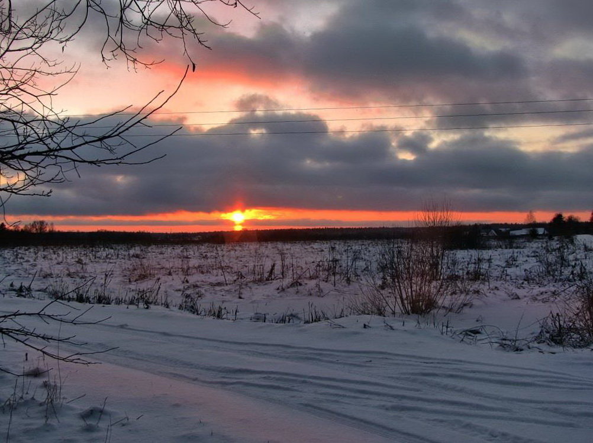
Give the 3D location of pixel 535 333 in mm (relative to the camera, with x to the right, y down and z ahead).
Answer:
(4959, 2316, 9266)

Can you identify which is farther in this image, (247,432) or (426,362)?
(426,362)

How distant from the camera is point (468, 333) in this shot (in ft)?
27.8

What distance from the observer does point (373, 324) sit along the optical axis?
8.61 meters

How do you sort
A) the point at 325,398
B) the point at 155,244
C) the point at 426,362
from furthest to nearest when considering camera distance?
the point at 155,244 > the point at 426,362 > the point at 325,398

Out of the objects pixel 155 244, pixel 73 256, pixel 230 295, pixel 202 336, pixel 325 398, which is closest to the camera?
pixel 325 398

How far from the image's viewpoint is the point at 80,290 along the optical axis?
51.0 ft

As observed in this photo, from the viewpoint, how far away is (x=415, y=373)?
5.55 meters

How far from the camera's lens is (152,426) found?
3.77 metres

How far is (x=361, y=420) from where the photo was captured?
161 inches

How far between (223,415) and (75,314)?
280 inches

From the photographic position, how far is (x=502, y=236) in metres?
48.1

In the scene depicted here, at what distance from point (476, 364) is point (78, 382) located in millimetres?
4883

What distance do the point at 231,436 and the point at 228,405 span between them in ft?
2.42

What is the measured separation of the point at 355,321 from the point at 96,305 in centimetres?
643

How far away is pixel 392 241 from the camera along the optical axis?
1120cm

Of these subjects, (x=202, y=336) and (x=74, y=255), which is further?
(x=74, y=255)

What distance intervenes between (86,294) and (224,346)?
9.33 metres

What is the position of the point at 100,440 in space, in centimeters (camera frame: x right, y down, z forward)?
(-152, 170, 346)

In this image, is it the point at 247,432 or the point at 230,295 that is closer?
the point at 247,432

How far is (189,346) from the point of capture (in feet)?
22.9

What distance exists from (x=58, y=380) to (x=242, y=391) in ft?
6.64

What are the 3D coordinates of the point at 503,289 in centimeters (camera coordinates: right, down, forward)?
(673, 222, 1448)
